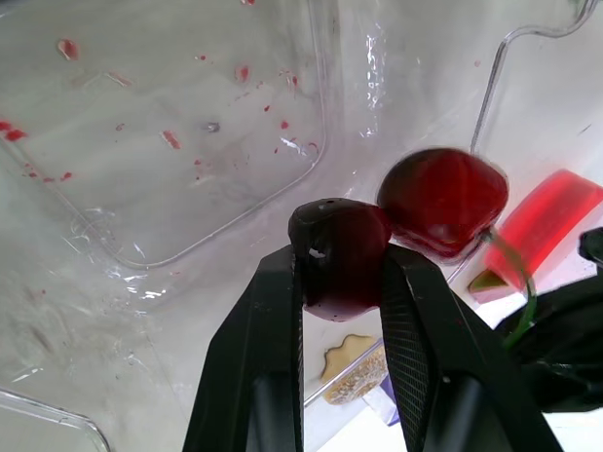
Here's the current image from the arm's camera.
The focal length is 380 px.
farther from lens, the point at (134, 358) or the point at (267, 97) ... the point at (134, 358)
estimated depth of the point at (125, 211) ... 132mm
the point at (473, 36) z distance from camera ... 192mm
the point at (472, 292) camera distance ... 549mm
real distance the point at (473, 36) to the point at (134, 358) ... 226mm
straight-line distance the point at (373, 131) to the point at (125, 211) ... 117mm
